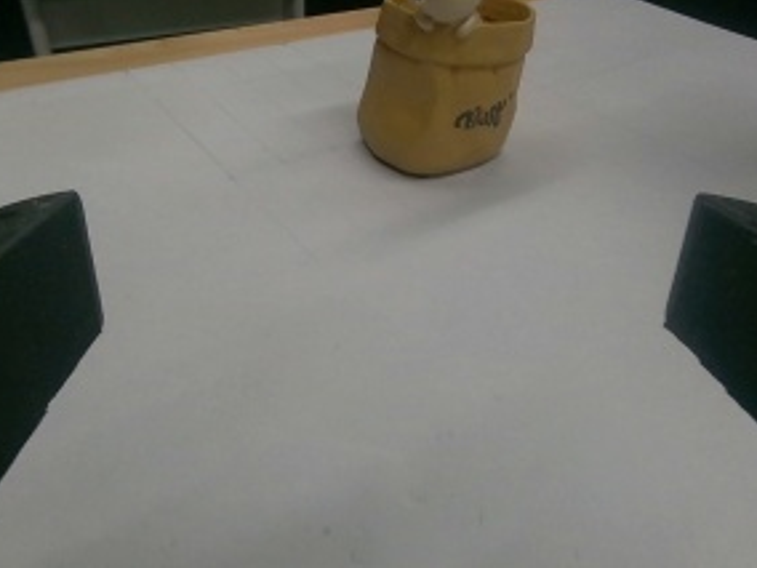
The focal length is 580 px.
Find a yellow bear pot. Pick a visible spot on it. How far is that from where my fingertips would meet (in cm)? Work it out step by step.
Where the fingertips would meet: pixel (380, 223), depth ~ 10.8 cm
Yellow bear pot: pixel (443, 89), depth ~ 27.1 cm
Forward = object depth - fingertip depth = 27.1 - 10.8 = 16.3 cm
Right of the fingertips ~ 3.7 cm
Down from the fingertips ~ -7.0 cm
Straight-line distance = sqrt(forward**2 + right**2 + down**2) = sqrt(16.3**2 + 3.7**2 + (-7.0)**2) = 18.1 cm
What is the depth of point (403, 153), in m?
0.292
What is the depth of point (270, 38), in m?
0.499
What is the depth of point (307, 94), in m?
0.370
